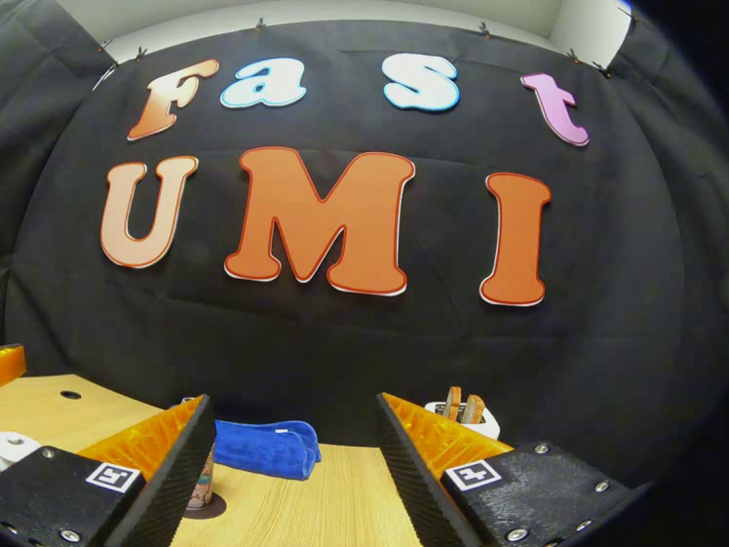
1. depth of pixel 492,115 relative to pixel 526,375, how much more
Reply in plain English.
Taking pixel 526,375 as the reference, pixel 492,115 is farther away by 9.6 cm.
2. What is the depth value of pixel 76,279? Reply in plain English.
The distance from the camera to pixel 76,279 is 52.9 cm.
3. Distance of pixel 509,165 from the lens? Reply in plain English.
Seen from the camera, pixel 509,165 lies at a depth of 58.3 cm.
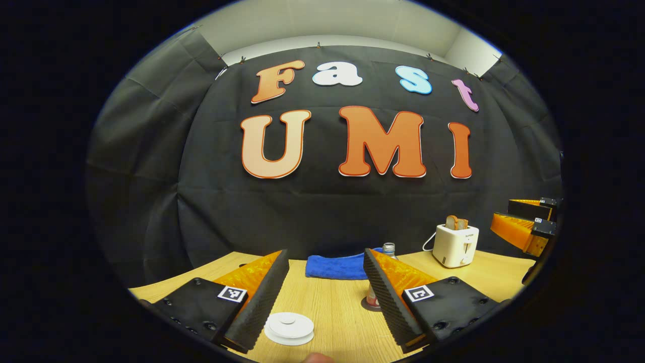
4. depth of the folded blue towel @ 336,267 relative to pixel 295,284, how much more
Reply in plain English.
Taking pixel 295,284 as the reference, the folded blue towel @ 336,267 is farther away by 7.8 cm.
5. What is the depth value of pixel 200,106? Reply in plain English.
The distance from the camera to pixel 200,106 is 59.9 cm.
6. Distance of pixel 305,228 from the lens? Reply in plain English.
Seen from the camera, pixel 305,228 lies at a depth of 62.7 cm.
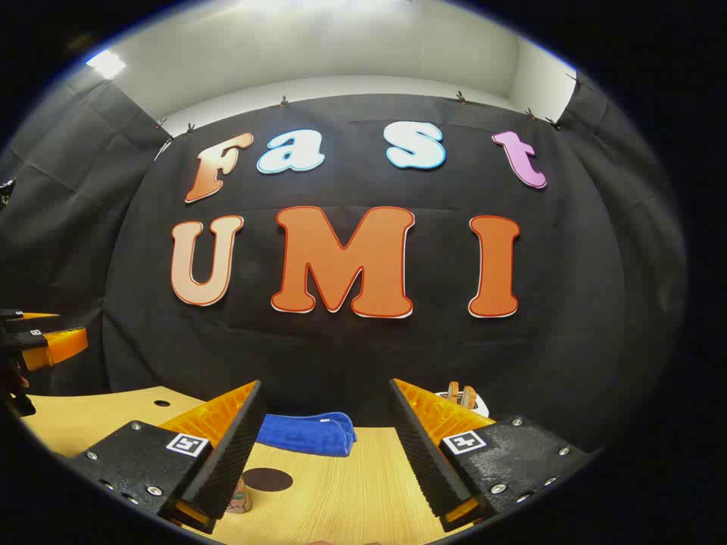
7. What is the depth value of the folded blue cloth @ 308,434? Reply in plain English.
The distance from the camera to the folded blue cloth @ 308,434 is 45.2 cm.
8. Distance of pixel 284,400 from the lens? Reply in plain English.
Seen from the camera, pixel 284,400 lies at a depth of 54.2 cm.
